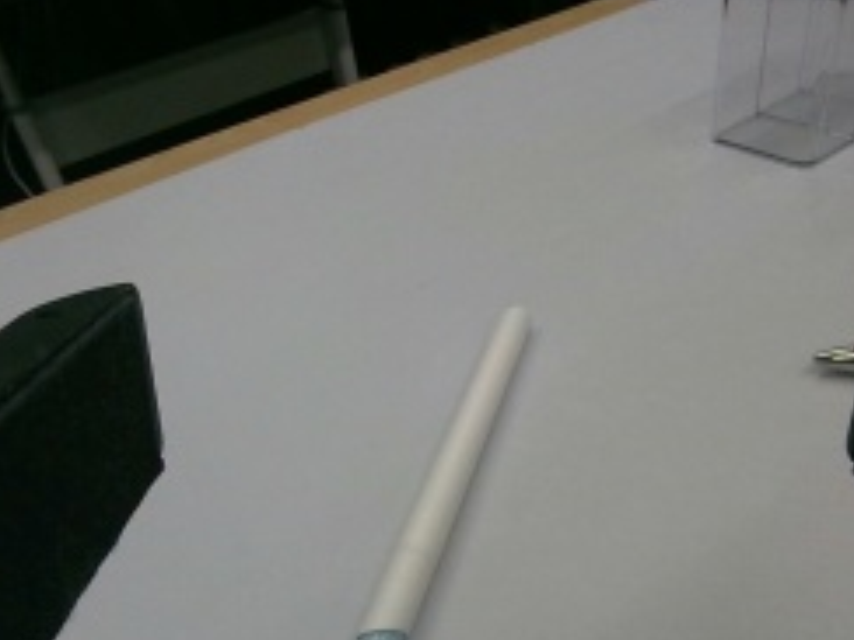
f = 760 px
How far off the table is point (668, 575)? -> Its height is 0 mm.
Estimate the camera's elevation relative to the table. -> It's 183 mm up.
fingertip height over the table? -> The drop is 112 mm.
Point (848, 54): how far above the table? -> It's 49 mm up.
